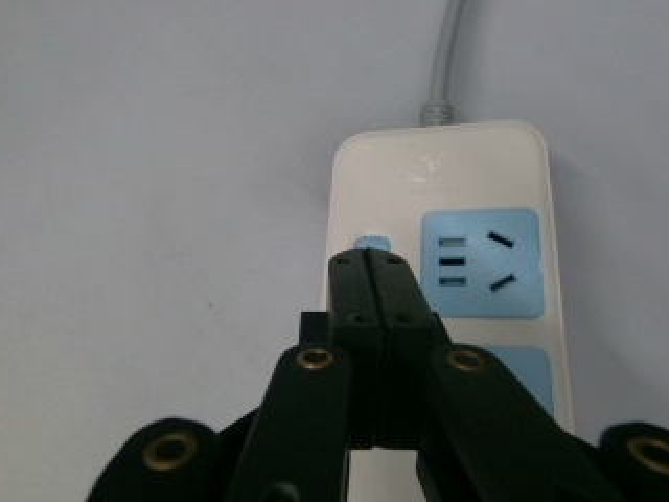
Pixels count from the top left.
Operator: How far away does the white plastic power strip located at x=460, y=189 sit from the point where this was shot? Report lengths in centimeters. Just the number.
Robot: 14.6
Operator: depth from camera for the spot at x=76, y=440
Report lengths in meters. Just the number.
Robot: 0.180
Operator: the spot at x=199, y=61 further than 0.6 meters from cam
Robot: no
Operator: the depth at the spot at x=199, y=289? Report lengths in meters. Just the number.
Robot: 0.190
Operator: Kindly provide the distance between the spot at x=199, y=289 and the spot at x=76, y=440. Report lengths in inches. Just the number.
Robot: 3.1
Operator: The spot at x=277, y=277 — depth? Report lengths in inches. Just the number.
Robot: 7.2
